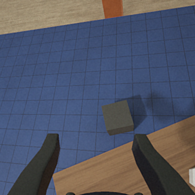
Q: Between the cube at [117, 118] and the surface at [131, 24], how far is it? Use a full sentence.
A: Going straight from the surface at [131, 24] to the cube at [117, 118] covers 25.8 cm.
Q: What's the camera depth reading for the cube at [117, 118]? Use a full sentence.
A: The estimated depth of the cube at [117, 118] from the camera is 27.0 cm.
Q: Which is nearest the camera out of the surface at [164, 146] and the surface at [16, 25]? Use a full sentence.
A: Between the surface at [164, 146] and the surface at [16, 25], the one more in the foreground is the surface at [164, 146].
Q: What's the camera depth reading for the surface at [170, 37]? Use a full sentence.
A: From where the picture was taken, the surface at [170, 37] is about 36.7 cm away.
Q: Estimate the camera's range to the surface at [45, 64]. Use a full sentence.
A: The surface at [45, 64] appears at a camera distance of 40.6 cm.
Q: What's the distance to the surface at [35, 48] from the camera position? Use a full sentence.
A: The surface at [35, 48] appears at a camera distance of 43.7 cm.
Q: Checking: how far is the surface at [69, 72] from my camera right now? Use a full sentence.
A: The z-distance from the camera to the surface at [69, 72] is 38.2 cm.
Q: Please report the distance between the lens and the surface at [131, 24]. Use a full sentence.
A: The camera is separated from the surface at [131, 24] by 40.5 cm.
